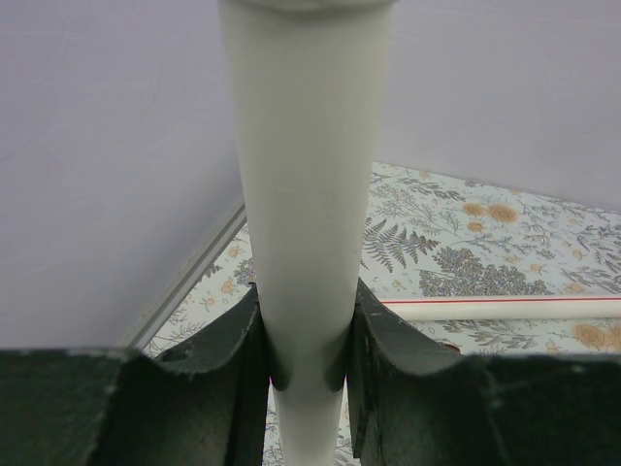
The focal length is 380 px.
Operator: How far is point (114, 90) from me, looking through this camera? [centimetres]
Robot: It's roughly 36.1 cm from the lens.
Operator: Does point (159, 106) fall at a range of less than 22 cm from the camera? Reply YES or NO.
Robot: NO.
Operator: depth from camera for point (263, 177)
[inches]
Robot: It's 2.8 in away.
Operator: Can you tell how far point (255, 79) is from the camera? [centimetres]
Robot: Roughly 6.1 cm.
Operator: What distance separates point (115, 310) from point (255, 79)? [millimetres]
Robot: They're about 444 mm apart.
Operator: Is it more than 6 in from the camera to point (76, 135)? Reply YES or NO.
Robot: YES.
